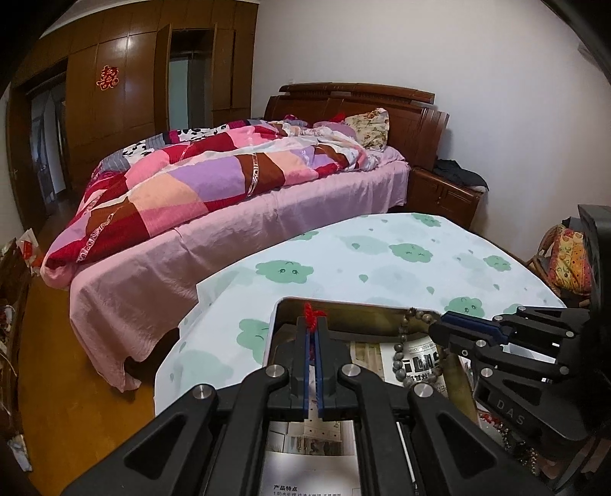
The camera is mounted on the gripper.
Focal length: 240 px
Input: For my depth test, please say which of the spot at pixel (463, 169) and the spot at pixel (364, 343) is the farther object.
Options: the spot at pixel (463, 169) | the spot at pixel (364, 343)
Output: the spot at pixel (463, 169)
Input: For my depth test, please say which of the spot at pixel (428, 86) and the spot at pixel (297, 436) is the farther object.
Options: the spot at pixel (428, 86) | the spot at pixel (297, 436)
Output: the spot at pixel (428, 86)
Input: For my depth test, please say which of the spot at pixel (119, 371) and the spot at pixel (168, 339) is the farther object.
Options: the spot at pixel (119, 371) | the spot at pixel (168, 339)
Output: the spot at pixel (168, 339)
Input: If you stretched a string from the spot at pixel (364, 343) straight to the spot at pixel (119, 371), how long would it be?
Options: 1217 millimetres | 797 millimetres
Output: 797 millimetres
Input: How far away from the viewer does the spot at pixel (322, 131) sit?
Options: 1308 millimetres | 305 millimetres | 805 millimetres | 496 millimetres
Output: 1308 millimetres
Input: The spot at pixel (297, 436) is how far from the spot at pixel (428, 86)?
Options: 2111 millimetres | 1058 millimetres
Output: 2111 millimetres
